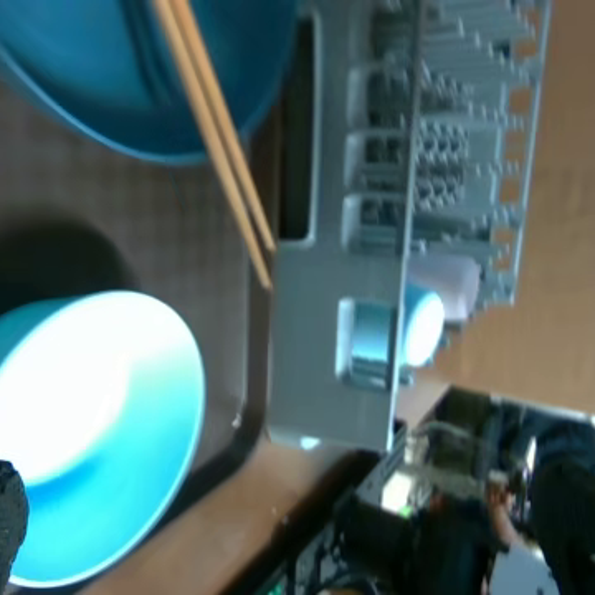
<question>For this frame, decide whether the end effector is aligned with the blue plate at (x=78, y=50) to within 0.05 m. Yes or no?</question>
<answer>no</answer>
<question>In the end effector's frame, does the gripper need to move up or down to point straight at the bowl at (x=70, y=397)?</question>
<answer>down</answer>
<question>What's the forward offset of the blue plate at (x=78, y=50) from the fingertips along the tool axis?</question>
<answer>approx. 0.185 m</answer>
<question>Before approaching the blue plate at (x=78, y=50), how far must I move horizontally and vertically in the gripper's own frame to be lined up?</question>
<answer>left: 0.085 m; up: 0.067 m</answer>
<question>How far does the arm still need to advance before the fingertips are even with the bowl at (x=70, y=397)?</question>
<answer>approx. 0.136 m</answer>
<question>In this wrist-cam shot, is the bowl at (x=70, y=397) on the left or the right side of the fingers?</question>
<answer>left</answer>
